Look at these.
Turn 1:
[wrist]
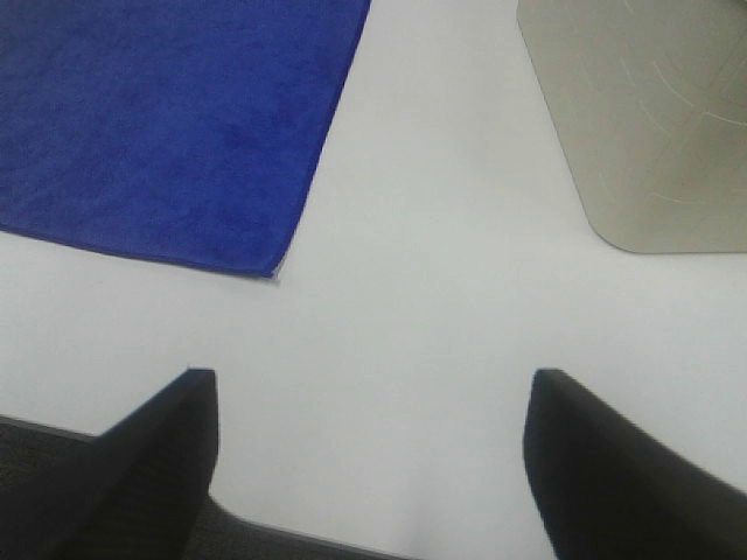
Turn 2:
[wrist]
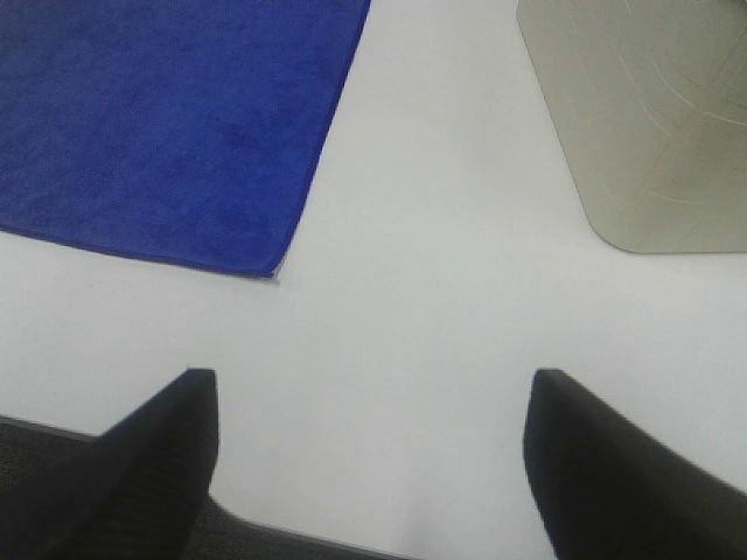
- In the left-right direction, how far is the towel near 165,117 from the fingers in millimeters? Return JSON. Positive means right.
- {"right_mm": -154}
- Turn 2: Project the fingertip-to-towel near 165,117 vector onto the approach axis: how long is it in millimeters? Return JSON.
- {"value_mm": 367}
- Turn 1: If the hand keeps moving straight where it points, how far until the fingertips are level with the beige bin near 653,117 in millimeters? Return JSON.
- {"value_mm": 220}
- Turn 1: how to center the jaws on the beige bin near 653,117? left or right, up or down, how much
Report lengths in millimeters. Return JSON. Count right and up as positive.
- {"right_mm": 156, "up_mm": 31}
